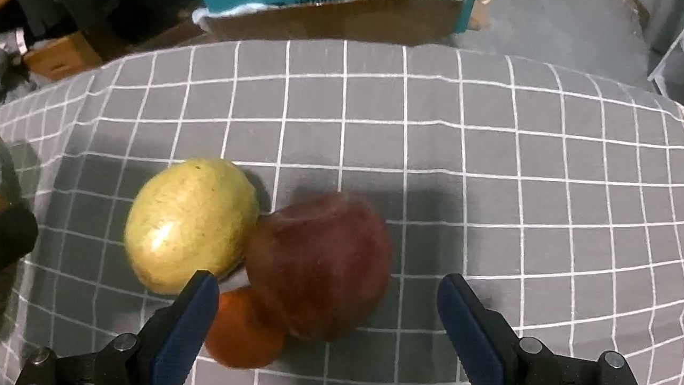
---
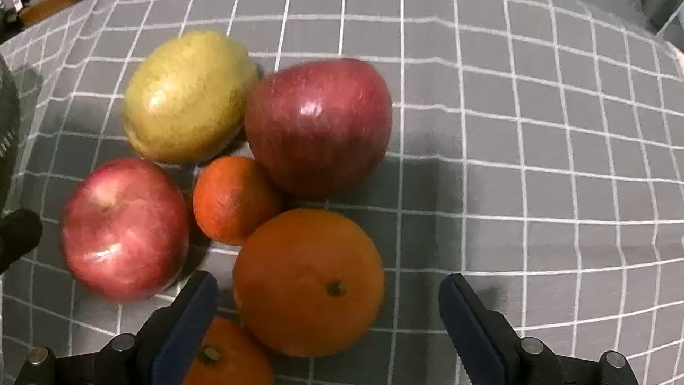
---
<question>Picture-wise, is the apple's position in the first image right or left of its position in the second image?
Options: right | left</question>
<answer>right</answer>
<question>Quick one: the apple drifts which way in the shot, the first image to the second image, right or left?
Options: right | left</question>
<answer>left</answer>
